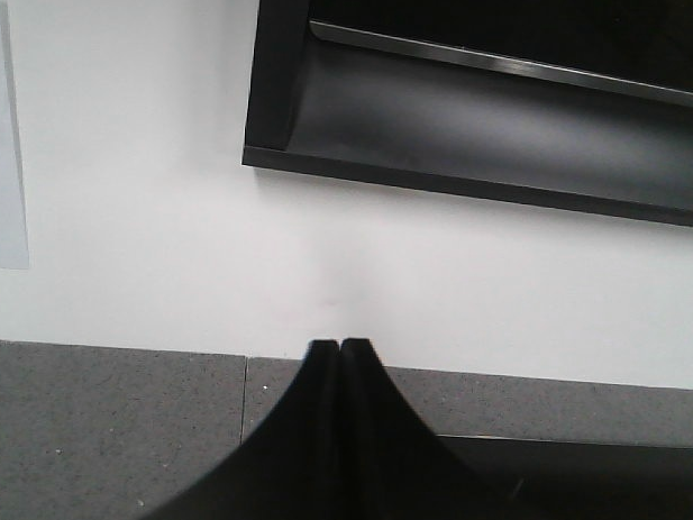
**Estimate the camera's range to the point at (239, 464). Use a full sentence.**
Looking through the camera, the point at (239, 464) is about 72 mm away.

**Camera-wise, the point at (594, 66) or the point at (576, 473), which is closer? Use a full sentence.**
Between the point at (594, 66) and the point at (576, 473), the one more in the foreground is the point at (594, 66).

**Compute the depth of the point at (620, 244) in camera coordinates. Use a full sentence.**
The photo places the point at (620, 244) at a depth of 652 mm.

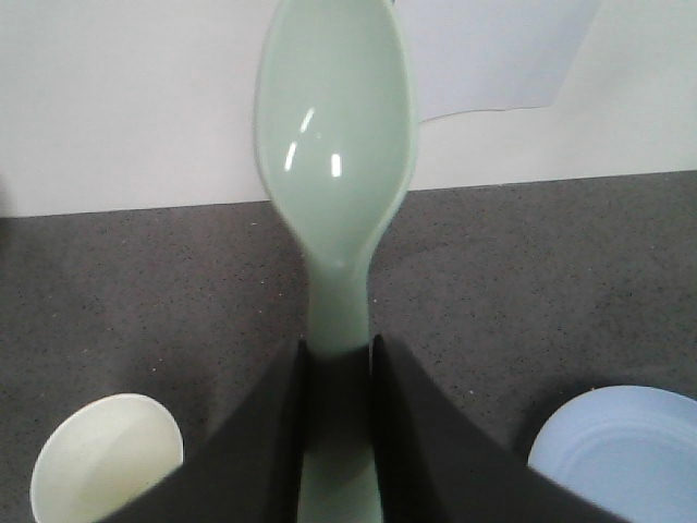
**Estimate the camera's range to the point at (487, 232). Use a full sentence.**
Looking through the camera, the point at (487, 232) is about 608 mm away.

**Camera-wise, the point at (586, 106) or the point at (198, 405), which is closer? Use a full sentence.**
Between the point at (586, 106) and the point at (198, 405), the one more in the foreground is the point at (198, 405).

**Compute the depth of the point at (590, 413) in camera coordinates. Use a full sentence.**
The photo places the point at (590, 413) at a depth of 449 mm.

